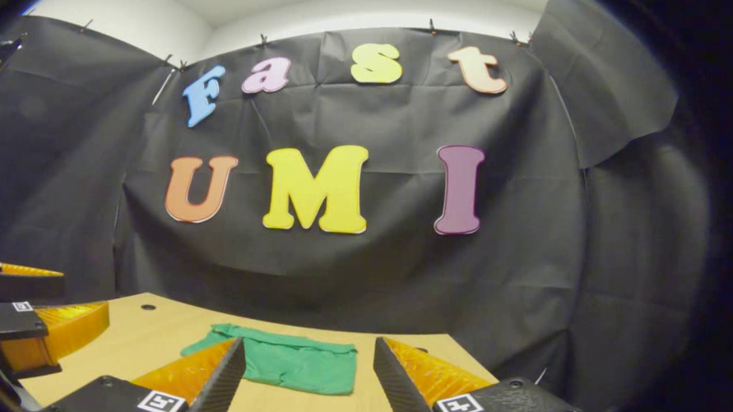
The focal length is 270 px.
Prompt: Camera distance of point (324, 408)?
Response: That's 329 mm.

Prompt: From where this photo was taken, how far away is point (99, 288)?
Response: Point (99, 288) sits about 573 mm away.

Prompt: Kindly provide the distance between point (279, 278) and point (324, 408).
Response: Roughly 521 mm in a straight line.

Prompt: How much distance separates the camera from point (416, 253)?
Response: Approximately 764 mm.

Prompt: Is point (279, 278) or is point (394, 37) the farther one from the camera?
Response: That's point (394, 37).

Prompt: What is the true 3D distance from point (416, 253) to point (99, 288)?
Response: roughly 1219 mm

Prompt: what's the real distance point (394, 37) to point (127, 278)
Response: Roughly 1652 mm.

